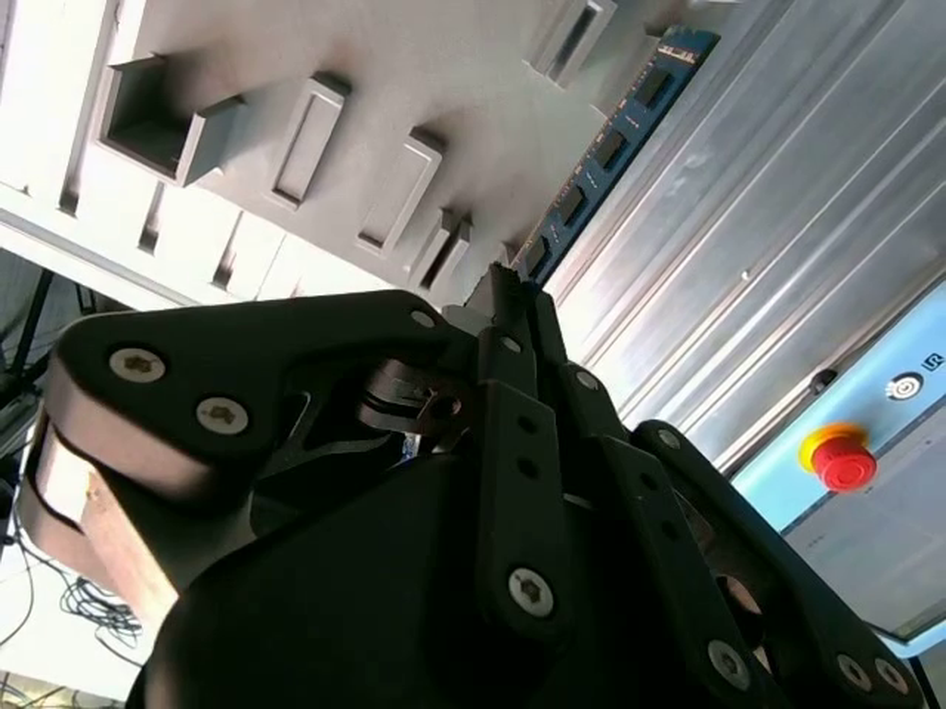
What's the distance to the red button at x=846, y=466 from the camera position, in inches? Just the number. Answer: 12.0
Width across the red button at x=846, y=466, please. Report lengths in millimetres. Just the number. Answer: 30
